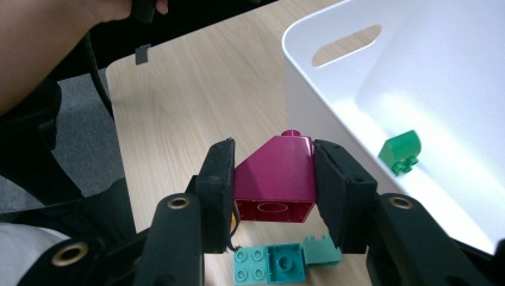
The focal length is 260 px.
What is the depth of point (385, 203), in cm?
6.8
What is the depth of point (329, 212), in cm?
8.4
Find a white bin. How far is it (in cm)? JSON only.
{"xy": [419, 82], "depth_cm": 29.4}
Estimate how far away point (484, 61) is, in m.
0.23
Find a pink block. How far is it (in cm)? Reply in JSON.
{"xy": [274, 175], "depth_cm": 9.9}
